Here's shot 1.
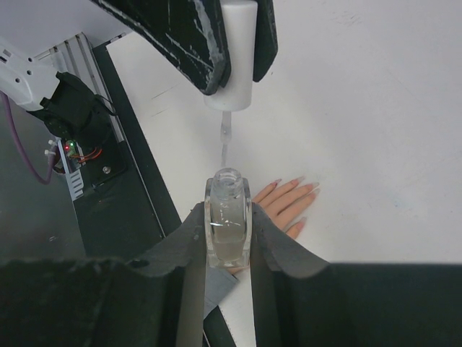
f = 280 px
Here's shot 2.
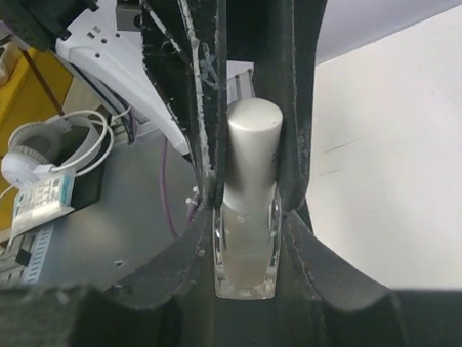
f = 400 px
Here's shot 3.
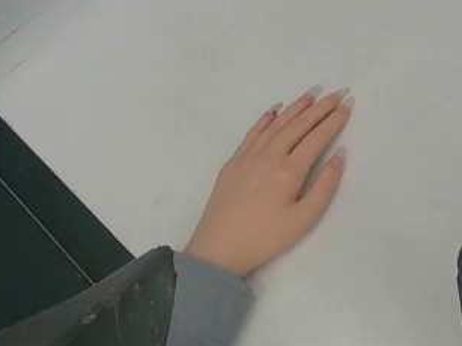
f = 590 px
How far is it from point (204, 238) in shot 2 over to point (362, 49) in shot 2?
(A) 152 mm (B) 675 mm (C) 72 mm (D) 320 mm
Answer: B
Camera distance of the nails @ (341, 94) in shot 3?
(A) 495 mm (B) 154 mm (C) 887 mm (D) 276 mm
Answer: A
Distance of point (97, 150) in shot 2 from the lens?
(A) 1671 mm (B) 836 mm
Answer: B
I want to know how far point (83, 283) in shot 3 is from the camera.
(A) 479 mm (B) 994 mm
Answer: A
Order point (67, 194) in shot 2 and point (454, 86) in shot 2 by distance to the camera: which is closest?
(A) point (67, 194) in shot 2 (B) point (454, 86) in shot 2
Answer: B
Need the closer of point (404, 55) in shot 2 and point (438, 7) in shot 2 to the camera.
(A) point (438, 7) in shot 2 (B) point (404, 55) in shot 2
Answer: B
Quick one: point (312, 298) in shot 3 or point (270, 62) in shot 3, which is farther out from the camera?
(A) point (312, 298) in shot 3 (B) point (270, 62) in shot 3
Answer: B
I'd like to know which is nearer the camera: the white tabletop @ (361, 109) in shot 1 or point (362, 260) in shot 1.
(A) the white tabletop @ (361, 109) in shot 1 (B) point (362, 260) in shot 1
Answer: B
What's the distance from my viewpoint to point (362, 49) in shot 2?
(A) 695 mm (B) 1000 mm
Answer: A
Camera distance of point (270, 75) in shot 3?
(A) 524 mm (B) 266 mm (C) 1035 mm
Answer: A
